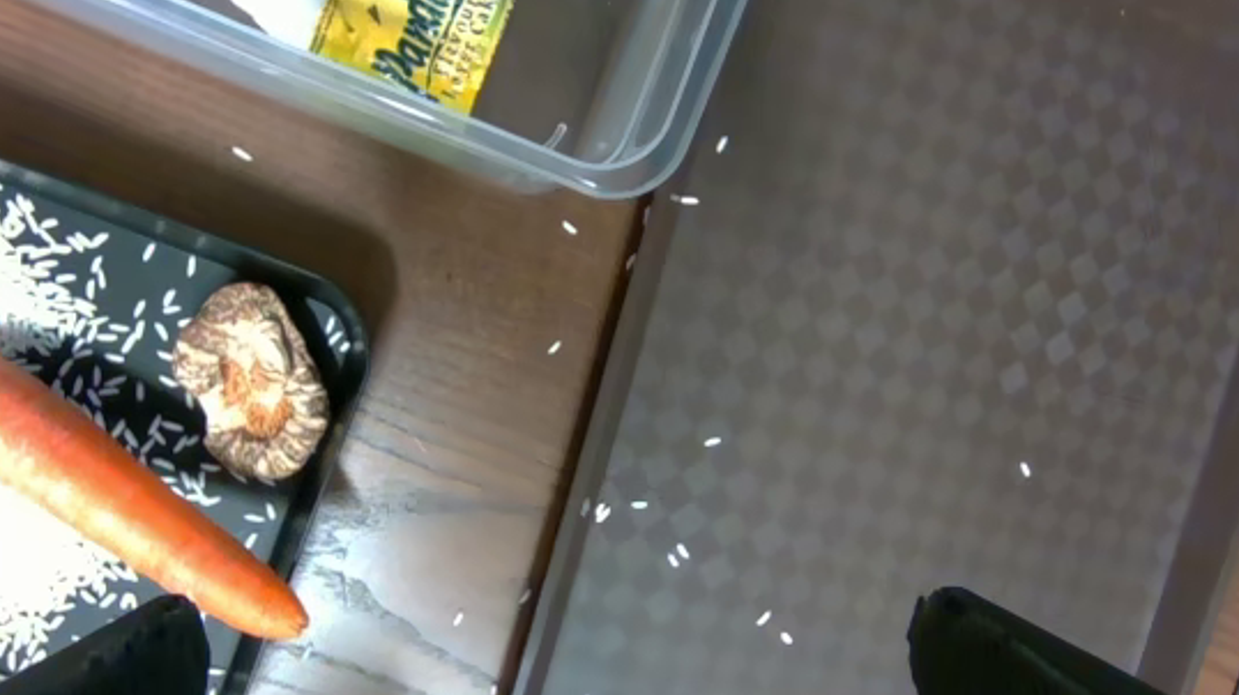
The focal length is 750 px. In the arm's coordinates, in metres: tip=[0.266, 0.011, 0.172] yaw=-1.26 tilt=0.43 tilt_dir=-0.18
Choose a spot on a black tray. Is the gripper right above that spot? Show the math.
Black tray: pixel (314, 307)
Spot straight below the gripper: (453, 419)
Error right in the picture: about -0.048 m
Error up in the picture: about 0.041 m
Picture right, in the arm's axes = (cos(yaw), sin(yaw)) = (cos(-1.26), sin(-1.26)) = (0.306, -0.952)
Picture up, in the arm's axes = (-sin(yaw), cos(yaw)) = (0.952, 0.306)
Move = error right * picture right + error up * picture up = -0.048 * (0.306, -0.952) + 0.041 * (0.952, 0.306) = (0.024, 0.058) m
Goal = tip + move = (0.266, 0.011) + (0.024, 0.058) = (0.290, 0.069) m
Distance to move = sqrt(0.024^2 + 0.058^2) = 0.063 m
Lined up (within 0.02 m)? 0.063 >= 0.02, so no
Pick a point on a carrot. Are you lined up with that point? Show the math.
Carrot: pixel (97, 493)
Spot straight below the gripper: (453, 419)
Error right in the picture: about -0.102 m
Error up in the picture: about -0.011 m
Picture right, in the arm's axes = (cos(yaw), sin(yaw)) = (cos(-1.26), sin(-1.26)) = (0.306, -0.952)
Picture up, in the arm's axes = (-sin(yaw), cos(yaw)) = (0.952, 0.306)
Move = error right * picture right + error up * picture up = -0.102 * (0.306, -0.952) + (-0.011) * (0.952, 0.306) = (-0.042, 0.094) m
Goal = tip + move = (0.266, 0.011) + (-0.042, 0.094) = (0.224, 0.105) m
Distance to move = sqrt((-0.042)^2 + 0.094^2) = 0.103 m
Lined up (within 0.02 m)? 0.103 >= 0.02, so no
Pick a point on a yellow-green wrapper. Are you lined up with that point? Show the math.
Yellow-green wrapper: pixel (422, 24)
Spot straight below the gripper: (453, 419)
Error right in the picture: about -0.012 m
Error up in the picture: about 0.131 m
Picture right, in the arm's axes = (cos(yaw), sin(yaw)) = (cos(-1.26), sin(-1.26)) = (0.306, -0.952)
Picture up, in the arm's axes = (-sin(yaw), cos(yaw)) = (0.952, 0.306)
Move = error right * picture right + error up * picture up = -0.012 * (0.306, -0.952) + 0.131 * (0.952, 0.306) = (0.121, 0.052) m
Goal = tip + move = (0.266, 0.011) + (0.121, 0.052) = (0.387, 0.063) m
Distance to move = sqrt(0.121^2 + 0.052^2) = 0.132 m
Lined up (within 0.02 m)? 0.132 >= 0.02, so no
